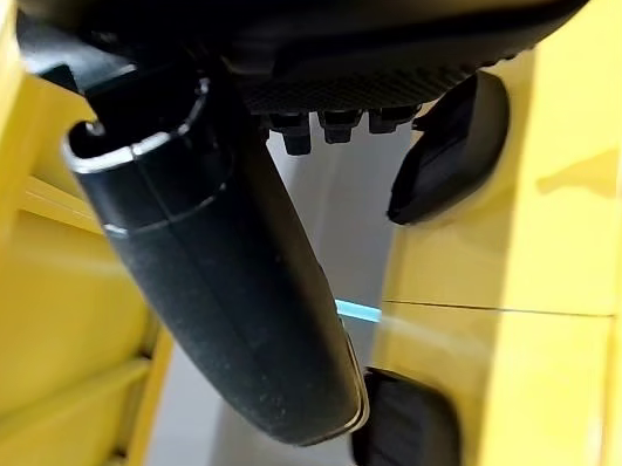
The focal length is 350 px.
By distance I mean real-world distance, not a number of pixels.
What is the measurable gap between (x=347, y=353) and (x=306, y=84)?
61mm

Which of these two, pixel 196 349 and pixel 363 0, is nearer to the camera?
pixel 363 0

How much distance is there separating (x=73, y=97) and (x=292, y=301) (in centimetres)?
21.2

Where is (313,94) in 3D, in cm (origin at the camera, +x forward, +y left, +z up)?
(6.6, 0.0, 2.6)

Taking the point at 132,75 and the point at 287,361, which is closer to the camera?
the point at 132,75

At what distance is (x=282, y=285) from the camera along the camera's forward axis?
66 millimetres

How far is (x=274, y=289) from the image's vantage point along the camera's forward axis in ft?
0.21

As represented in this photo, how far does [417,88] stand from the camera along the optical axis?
2.66 inches

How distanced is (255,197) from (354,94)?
0.093 ft

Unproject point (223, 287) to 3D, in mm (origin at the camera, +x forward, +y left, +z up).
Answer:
(62, 16, -10)

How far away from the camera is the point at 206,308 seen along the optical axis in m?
0.06

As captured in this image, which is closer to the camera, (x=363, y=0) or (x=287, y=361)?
(x=363, y=0)

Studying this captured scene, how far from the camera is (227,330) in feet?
0.22

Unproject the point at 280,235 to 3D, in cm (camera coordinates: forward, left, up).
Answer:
(6.4, 0.6, -0.1)

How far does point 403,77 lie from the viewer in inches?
2.50

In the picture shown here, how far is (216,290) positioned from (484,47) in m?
0.06

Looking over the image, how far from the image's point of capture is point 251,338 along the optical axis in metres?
0.07

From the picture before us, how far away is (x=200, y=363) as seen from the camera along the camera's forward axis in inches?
2.83

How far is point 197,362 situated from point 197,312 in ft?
0.05

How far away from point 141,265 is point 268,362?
0.104 ft

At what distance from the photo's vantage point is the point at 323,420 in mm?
84
